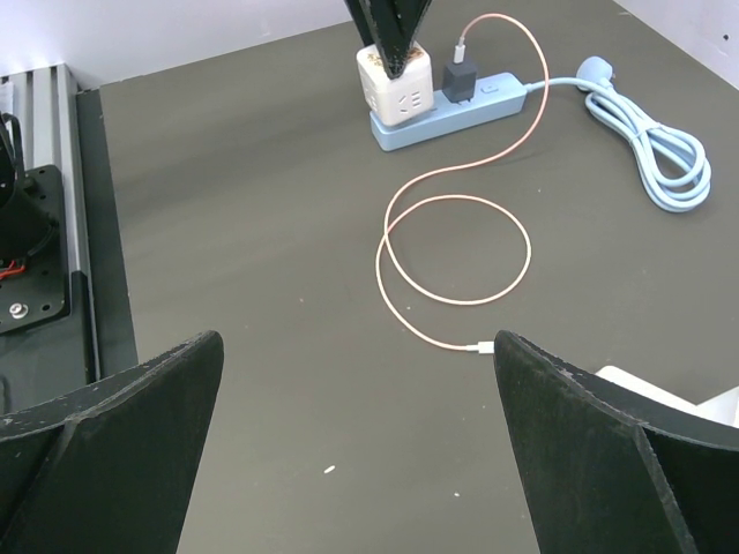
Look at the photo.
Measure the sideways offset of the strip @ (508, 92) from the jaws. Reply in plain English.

For the strip: 157 mm right.

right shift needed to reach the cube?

yes

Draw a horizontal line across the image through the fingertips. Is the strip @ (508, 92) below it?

No.

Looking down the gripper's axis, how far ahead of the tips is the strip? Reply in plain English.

Still 391 mm.

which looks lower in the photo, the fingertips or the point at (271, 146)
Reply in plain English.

In the photo, the fingertips appear lower than the point at (271, 146).

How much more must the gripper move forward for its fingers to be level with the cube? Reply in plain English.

324 mm or so.

